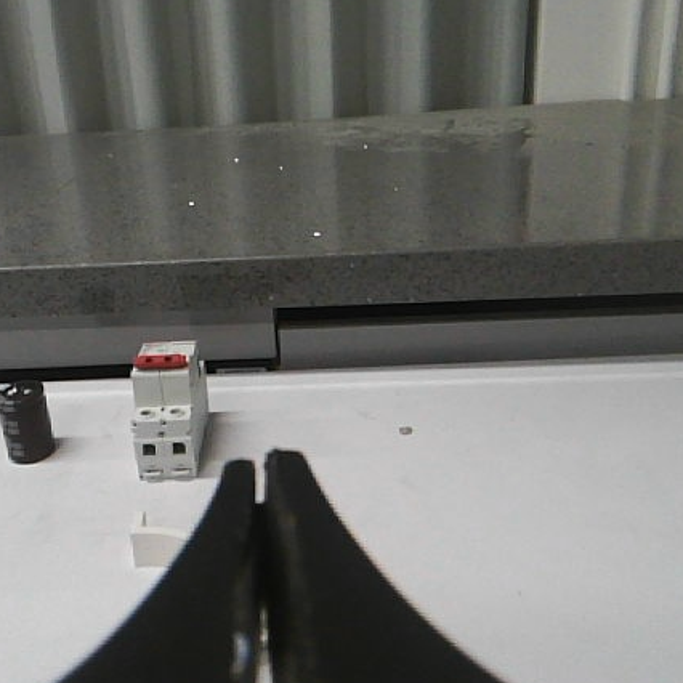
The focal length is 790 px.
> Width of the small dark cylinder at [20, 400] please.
Just about 0.028 m.
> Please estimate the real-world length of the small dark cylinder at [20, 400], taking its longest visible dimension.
My estimate is 0.052 m.
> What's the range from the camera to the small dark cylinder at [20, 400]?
Close to 0.484 m.
